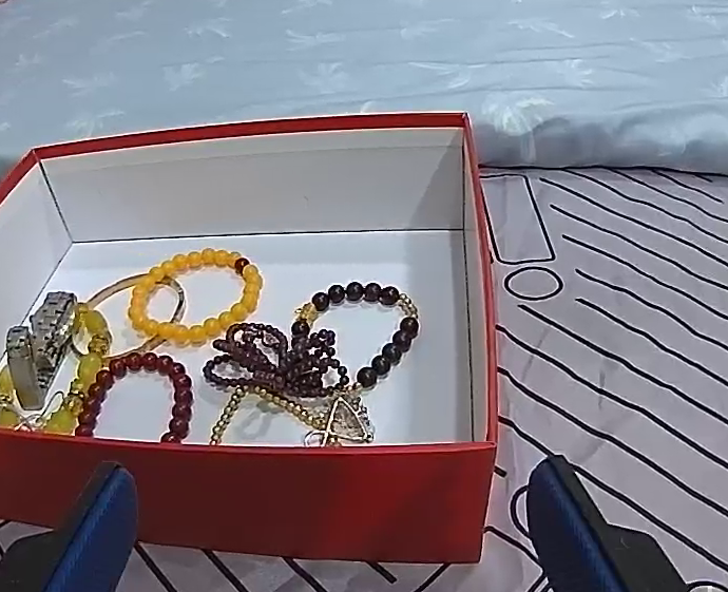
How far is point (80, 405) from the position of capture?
0.254m

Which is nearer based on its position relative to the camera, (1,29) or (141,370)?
(141,370)

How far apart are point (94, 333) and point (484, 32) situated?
0.345 m

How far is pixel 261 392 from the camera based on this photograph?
25.6 cm

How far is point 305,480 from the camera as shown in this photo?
167 mm

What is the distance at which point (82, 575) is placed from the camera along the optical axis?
0.087 m

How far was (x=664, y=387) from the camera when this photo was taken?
24.1 centimetres

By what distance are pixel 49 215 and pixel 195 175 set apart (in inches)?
3.55

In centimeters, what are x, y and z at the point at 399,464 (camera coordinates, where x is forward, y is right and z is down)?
(15.9, 0.9, 4.2)

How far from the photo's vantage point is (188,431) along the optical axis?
244 mm

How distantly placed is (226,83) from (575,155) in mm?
227

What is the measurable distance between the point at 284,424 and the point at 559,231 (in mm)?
170

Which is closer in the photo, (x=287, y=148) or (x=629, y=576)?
(x=629, y=576)

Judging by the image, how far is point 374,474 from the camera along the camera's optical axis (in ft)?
0.534

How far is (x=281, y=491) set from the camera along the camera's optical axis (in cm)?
17.1

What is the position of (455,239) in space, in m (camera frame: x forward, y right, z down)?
(0.324, 0.045, -0.028)

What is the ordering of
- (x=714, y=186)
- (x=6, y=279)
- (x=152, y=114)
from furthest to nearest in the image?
(x=152, y=114) > (x=714, y=186) > (x=6, y=279)

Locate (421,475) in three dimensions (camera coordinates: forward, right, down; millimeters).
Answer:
(163, 15, 46)

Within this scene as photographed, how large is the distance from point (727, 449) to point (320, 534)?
6.09 inches

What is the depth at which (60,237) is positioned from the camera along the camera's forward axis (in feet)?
1.122

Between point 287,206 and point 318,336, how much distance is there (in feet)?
0.303

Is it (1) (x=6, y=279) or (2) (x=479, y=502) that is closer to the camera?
(2) (x=479, y=502)

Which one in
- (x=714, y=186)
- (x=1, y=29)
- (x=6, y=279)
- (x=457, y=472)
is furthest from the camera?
(x=1, y=29)
